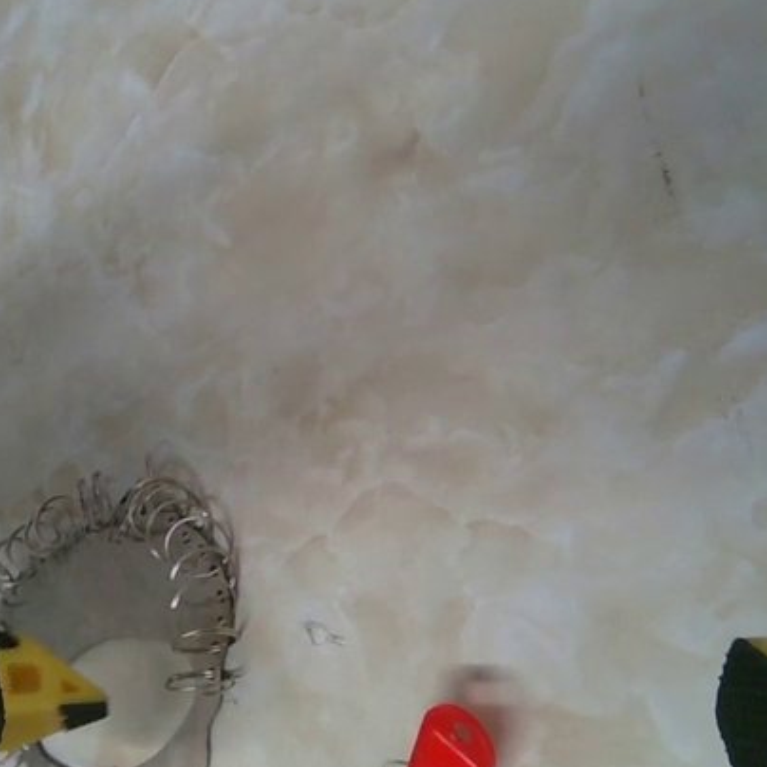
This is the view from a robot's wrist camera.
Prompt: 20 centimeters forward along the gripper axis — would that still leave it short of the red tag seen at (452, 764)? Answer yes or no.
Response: No

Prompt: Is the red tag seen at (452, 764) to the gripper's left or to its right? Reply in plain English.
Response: To center on the red tag seen at (452, 764), the arm must translate right.

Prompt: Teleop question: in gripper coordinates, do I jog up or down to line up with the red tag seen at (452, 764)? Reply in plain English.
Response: In the gripper frame, pointing straight at the red tag seen at (452, 764) requires the gripper to move down.

